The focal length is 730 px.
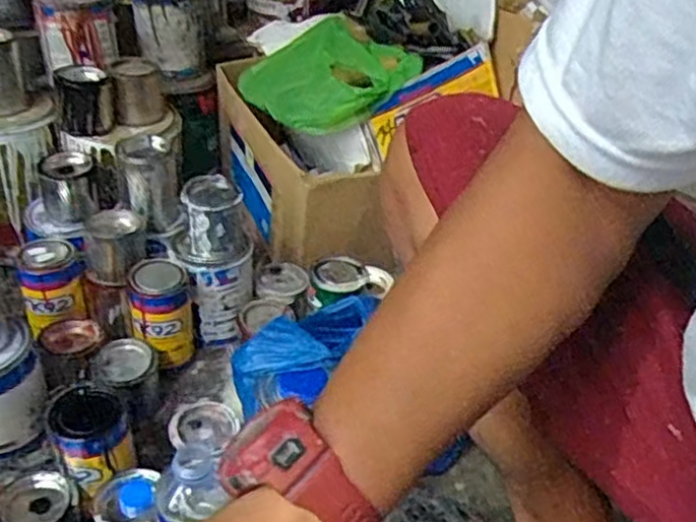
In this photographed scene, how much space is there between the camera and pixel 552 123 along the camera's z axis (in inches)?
13.64

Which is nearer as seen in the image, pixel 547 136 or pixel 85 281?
pixel 547 136

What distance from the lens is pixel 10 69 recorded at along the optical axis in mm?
1001

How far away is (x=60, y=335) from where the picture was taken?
87.5 centimetres

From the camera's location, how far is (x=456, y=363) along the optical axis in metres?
0.343

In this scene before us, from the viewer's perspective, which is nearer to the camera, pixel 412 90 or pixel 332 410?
pixel 332 410

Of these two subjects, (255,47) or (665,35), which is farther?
(255,47)

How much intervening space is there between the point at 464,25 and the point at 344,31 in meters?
0.177

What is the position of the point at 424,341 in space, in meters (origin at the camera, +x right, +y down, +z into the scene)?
(0.036, 0.038, 0.347)

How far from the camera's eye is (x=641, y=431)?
1.450 feet

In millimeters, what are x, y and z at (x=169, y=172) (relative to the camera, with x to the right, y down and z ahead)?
(-224, -111, 924)

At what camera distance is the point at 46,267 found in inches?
34.62

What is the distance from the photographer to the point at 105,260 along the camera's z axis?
896 mm

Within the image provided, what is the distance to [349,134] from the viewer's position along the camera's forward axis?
975mm

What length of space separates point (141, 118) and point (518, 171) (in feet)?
2.557

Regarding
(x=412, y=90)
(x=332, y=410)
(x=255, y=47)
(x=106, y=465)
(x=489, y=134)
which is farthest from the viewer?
(x=255, y=47)

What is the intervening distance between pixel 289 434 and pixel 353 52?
0.817 m

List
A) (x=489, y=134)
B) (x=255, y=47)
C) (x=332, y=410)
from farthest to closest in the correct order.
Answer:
1. (x=255, y=47)
2. (x=489, y=134)
3. (x=332, y=410)

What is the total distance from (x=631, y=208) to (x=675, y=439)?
5.75 inches

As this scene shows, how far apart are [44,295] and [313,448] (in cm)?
66.7

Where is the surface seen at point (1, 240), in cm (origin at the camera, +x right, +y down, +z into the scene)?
(-49.3, -3.0, 105.4)

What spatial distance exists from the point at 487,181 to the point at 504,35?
72.8 cm

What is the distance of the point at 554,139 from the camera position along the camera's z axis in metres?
0.346
